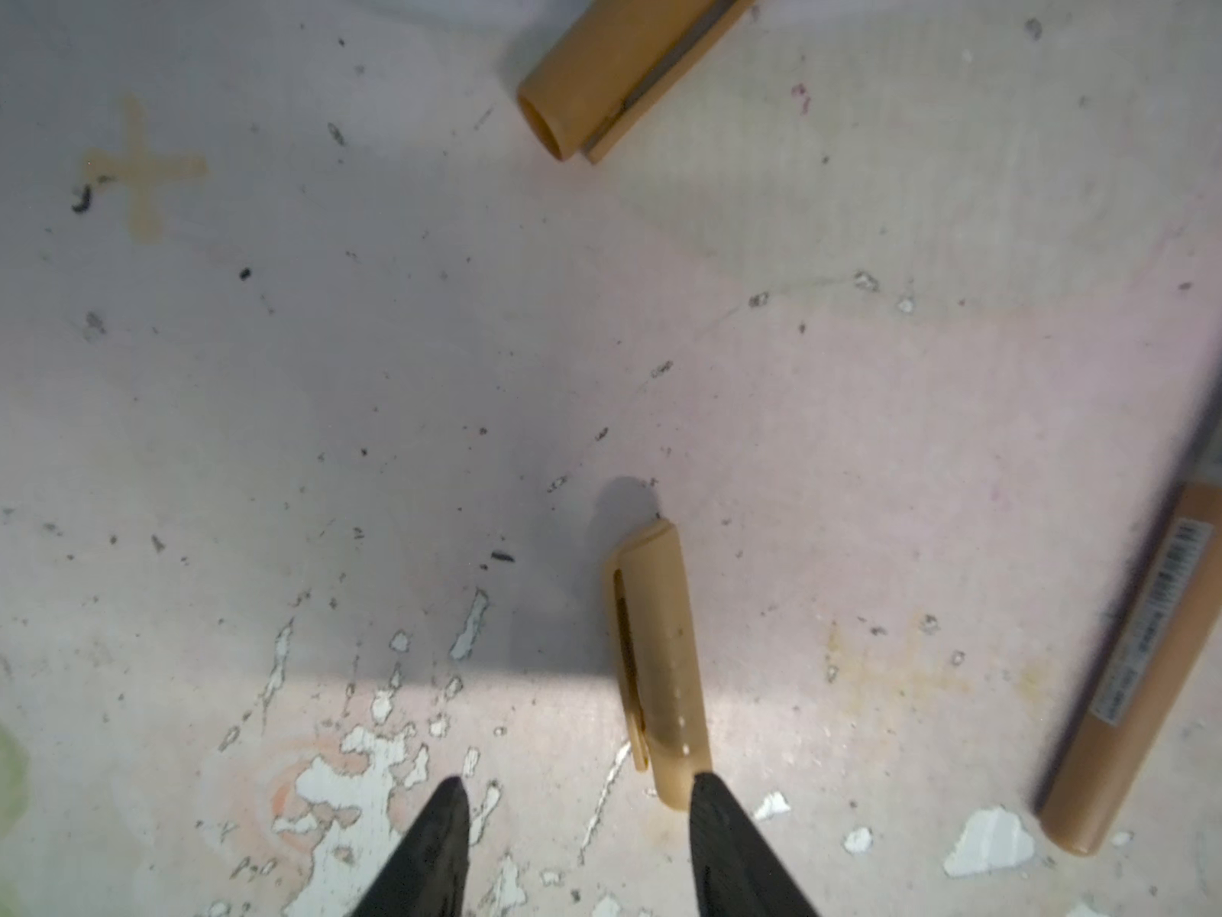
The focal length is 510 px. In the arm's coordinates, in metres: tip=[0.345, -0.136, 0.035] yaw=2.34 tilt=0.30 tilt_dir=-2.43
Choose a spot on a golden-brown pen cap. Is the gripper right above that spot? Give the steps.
Golden-brown pen cap: at (655, 659)
Where the gripper would land: (577, 715)
Offset right in the image: about 0.015 m
Offset up in the image: about 0.017 m
Image right, in the arm's axes = (cos(yaw), sin(yaw)) = (cos(2.34), sin(2.34)) = (-0.696, 0.718)
Image up, in the arm's axes = (-sin(yaw), cos(yaw)) = (-0.718, -0.696)
Move = offset right * image right + offset up * image up = 0.015 * (-0.696, 0.718) + 0.017 * (-0.718, -0.696) = (-0.023, -0.001) m
Target = tip + move = (0.345, -0.136) + (-0.023, -0.001) = (0.322, -0.137) m
Distance to move = sqrt((-0.023)^2 + (-0.001)^2) = 0.023 m
Lined up (within 0.02 m)? 0.023 >= 0.02, so no
